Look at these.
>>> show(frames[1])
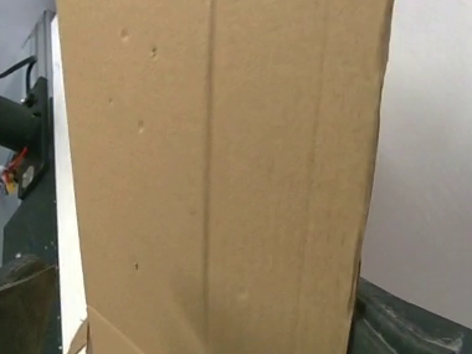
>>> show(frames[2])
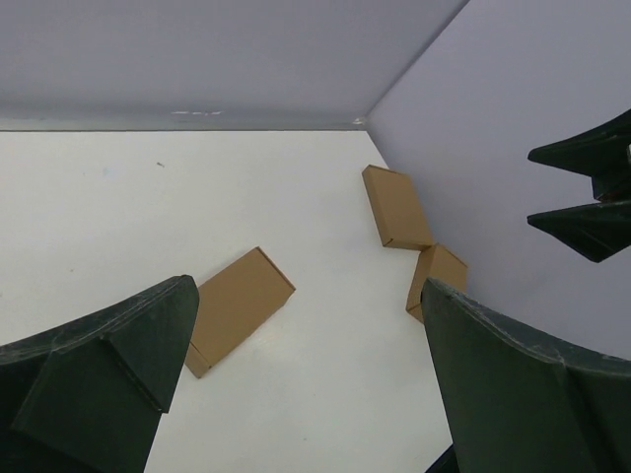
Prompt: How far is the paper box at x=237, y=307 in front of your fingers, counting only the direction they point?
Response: 17.8 cm

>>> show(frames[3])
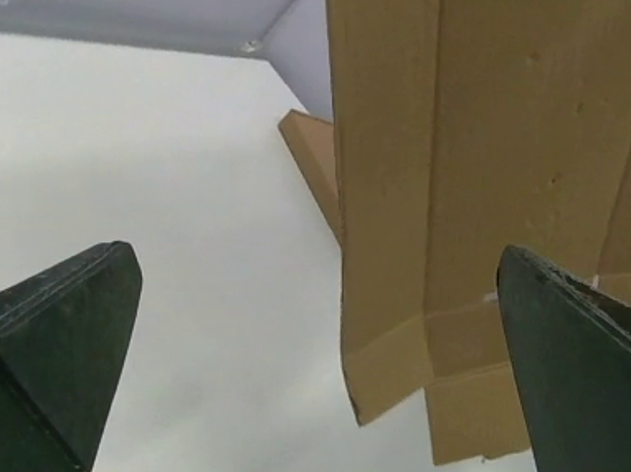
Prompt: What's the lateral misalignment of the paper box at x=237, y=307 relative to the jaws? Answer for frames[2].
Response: left by 11.1 cm

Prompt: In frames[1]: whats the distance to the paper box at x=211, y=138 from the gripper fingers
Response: 5.6 cm

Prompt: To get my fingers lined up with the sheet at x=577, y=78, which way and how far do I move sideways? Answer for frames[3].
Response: right by 9.4 cm

